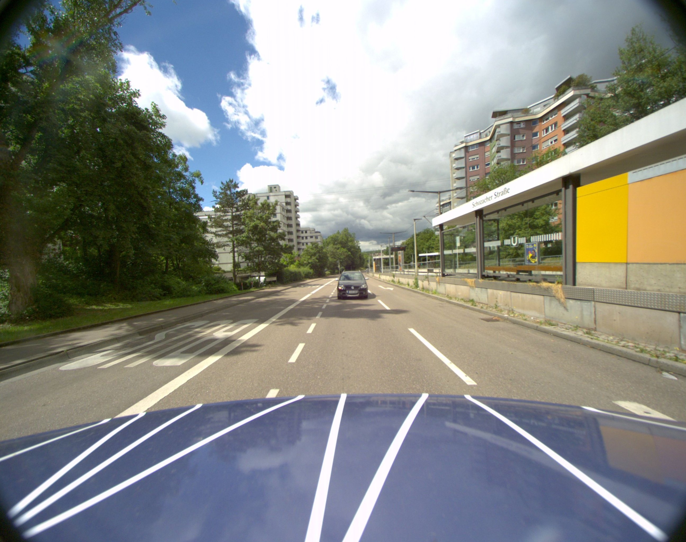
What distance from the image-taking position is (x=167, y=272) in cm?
1891

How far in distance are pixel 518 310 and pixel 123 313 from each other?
14.0 meters

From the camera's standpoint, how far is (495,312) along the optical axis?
25.3 ft

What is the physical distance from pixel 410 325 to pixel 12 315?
12644mm

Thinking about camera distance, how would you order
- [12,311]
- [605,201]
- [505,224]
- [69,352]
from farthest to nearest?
[505,224] → [12,311] → [69,352] → [605,201]

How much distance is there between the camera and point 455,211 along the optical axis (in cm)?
1016

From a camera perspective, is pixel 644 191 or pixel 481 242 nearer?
pixel 644 191

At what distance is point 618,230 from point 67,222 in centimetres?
1443

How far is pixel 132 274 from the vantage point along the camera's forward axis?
1695cm

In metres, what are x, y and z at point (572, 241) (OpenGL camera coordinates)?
(4.88, 0.69, -5.15)

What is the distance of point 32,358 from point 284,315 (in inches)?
238

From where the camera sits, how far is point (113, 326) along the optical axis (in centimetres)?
765

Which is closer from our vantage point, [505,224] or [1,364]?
[1,364]

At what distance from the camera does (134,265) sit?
16.7m

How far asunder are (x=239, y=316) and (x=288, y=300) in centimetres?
455

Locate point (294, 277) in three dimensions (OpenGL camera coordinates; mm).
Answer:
(-7023, -575, -33970)

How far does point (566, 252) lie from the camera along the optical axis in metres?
5.31

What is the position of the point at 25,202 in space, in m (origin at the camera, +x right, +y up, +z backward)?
(-9.12, 2.04, -6.89)

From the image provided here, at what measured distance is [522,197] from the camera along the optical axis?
6464 millimetres

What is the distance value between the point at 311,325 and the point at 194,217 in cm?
1919

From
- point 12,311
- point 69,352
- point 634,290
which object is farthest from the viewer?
point 12,311

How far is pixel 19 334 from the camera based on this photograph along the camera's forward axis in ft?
21.3

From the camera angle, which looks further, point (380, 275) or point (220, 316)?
point (380, 275)
